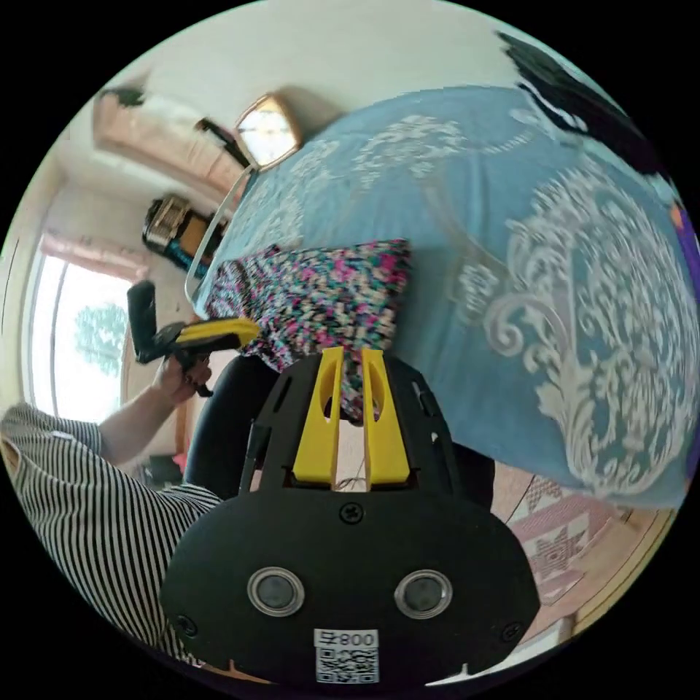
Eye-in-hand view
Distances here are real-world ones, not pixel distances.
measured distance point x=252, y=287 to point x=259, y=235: 27.5 centimeters
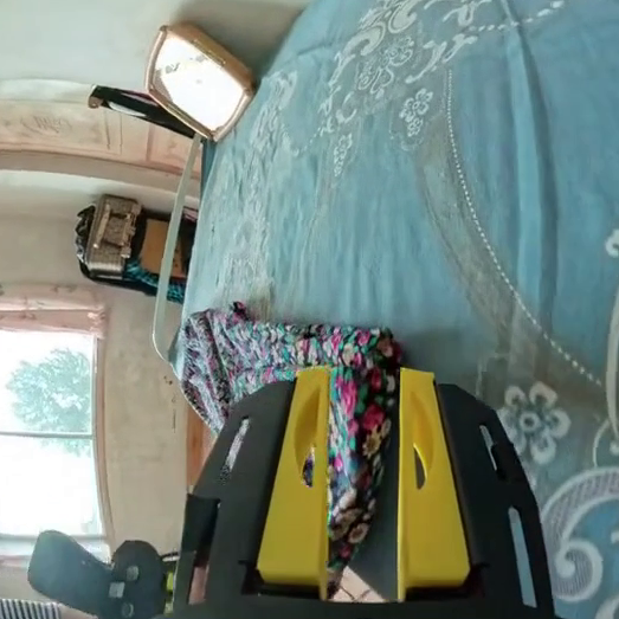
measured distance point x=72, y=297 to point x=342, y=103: 305.3 centimeters
